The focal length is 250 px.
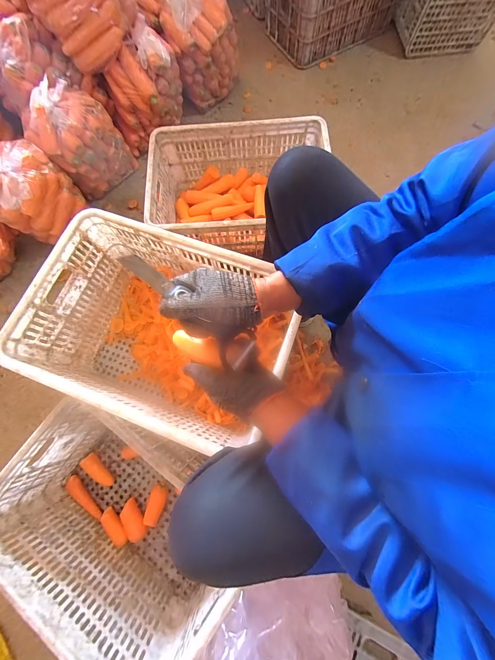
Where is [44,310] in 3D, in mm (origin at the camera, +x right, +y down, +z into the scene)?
(-504, -48, 631)

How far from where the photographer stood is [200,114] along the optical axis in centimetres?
116.3

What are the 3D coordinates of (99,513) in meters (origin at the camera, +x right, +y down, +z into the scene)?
(-0.435, 0.541, 0.750)

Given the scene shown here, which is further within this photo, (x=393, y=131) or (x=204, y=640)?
(x=393, y=131)

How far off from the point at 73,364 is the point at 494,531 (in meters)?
0.906

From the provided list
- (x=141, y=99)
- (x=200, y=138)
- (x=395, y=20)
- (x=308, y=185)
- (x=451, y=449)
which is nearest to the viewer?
(x=451, y=449)

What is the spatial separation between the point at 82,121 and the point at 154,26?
0.550 m

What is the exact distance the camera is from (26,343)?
0.622 meters

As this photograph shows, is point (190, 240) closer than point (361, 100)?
Yes

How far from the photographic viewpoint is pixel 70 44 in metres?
0.839

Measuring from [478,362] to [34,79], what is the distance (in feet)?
4.604

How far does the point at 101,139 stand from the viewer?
86.3cm

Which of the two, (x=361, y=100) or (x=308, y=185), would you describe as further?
(x=361, y=100)

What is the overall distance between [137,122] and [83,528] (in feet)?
4.545

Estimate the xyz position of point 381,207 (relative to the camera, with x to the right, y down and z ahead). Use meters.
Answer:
(0.161, -0.148, 0.306)

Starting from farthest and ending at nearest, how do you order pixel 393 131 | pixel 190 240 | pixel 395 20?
pixel 395 20
pixel 393 131
pixel 190 240

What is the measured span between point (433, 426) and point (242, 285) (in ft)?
0.737

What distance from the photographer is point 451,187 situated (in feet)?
0.811

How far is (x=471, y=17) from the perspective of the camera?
1.045 m

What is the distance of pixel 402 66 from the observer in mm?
1160

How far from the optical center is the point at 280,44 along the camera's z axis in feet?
4.164

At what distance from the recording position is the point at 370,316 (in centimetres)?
27.1

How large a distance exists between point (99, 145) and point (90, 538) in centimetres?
120.5
